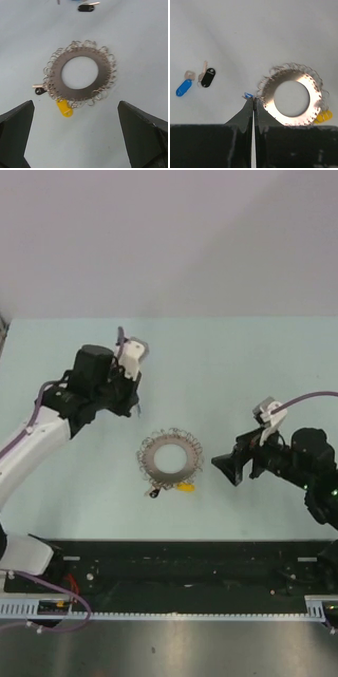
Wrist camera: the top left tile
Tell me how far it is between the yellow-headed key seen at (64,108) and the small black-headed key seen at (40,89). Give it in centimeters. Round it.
8 cm

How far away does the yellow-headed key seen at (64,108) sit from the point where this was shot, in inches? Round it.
13 in

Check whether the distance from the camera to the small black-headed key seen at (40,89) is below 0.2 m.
No

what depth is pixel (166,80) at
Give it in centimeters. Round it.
31 cm

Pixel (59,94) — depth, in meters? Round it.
0.34 m

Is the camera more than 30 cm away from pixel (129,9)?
Yes

